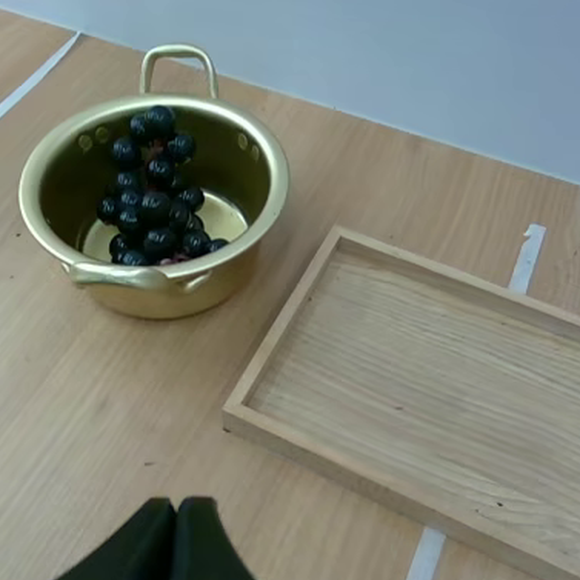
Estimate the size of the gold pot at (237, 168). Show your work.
Physical span ~ 16.1 cm
Edge pixels: (89, 108), (237, 287)
Apparent span = sqrt((237 - 89)**2 + (287 - 108)**2) = 232 px
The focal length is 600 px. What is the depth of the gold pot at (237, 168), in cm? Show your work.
Depth = focal length * physical span / apparent span = 600 * 16.1 / 232 = 41.6 cm
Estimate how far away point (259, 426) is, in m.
0.333
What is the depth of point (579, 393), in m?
0.359
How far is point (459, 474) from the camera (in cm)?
33.4
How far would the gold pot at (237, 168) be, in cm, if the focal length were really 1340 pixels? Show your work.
Depth = focal length * physical span / apparent span = 1340 * 16.1 / 232 = 93.0 cm
